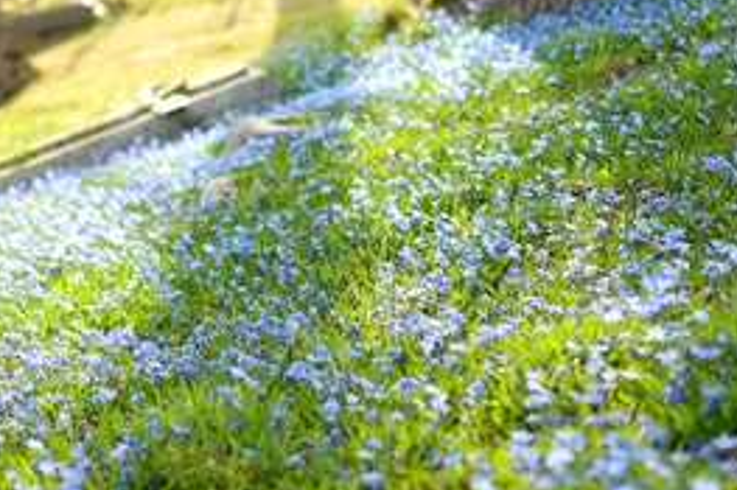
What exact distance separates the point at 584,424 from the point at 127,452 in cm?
127

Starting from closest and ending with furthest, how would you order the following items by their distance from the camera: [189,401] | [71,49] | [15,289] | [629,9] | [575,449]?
[575,449] → [189,401] → [15,289] → [629,9] → [71,49]

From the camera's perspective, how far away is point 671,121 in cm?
582

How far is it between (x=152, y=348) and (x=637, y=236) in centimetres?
182

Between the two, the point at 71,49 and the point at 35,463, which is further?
the point at 71,49

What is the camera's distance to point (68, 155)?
32.0ft

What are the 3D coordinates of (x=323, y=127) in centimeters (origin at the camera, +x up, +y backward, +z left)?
(71, -738, 27)

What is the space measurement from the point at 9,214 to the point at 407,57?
10.0ft

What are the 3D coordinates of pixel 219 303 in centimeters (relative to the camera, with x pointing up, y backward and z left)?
(-24, -502, 61)

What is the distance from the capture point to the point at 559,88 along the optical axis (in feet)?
22.7

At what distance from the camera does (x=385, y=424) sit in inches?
141

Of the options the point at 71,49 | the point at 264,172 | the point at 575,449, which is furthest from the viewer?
the point at 71,49

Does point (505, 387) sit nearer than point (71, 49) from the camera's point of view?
Yes

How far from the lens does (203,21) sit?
53.9 ft

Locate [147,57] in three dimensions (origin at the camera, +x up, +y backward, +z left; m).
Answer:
(2.32, -14.82, 2.73)

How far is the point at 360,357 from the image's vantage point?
4085mm

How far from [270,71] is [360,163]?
433cm

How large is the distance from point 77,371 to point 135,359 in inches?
9.2

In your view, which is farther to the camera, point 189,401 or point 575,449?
point 189,401

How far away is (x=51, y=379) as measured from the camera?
440 cm

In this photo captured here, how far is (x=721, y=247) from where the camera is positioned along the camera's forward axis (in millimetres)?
4231

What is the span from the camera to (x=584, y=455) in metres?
3.11

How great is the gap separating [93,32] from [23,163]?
27.6 ft
